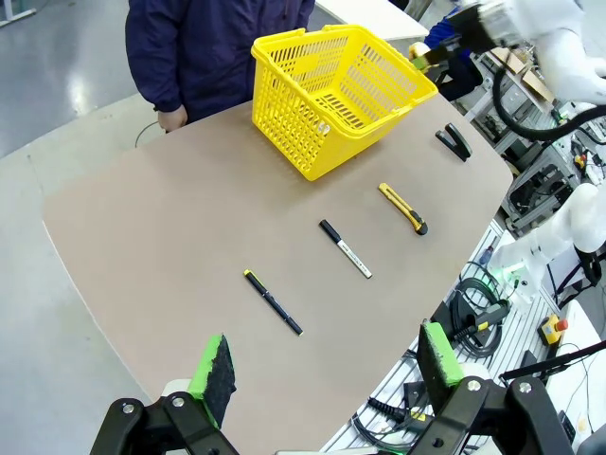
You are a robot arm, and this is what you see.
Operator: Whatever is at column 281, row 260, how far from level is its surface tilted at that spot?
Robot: 0°.
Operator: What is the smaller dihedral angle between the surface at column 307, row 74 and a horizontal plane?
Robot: 84°.
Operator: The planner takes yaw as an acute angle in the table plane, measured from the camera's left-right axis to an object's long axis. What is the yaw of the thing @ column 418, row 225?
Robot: 49°.
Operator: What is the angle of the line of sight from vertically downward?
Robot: 35°.
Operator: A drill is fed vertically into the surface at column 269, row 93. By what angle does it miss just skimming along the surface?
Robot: 8°.
